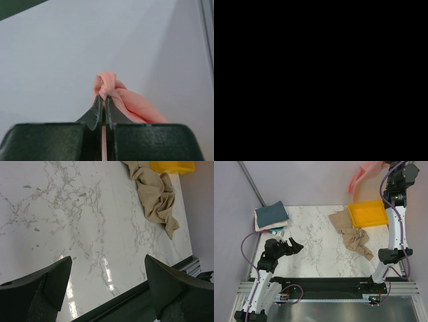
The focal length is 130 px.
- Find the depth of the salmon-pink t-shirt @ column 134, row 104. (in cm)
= 16
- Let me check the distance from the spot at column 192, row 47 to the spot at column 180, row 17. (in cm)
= 11
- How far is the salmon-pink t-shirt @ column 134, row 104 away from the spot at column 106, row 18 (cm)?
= 39
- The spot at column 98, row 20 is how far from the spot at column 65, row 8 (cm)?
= 14
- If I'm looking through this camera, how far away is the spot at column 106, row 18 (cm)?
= 46
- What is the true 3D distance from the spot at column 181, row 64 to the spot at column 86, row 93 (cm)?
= 33
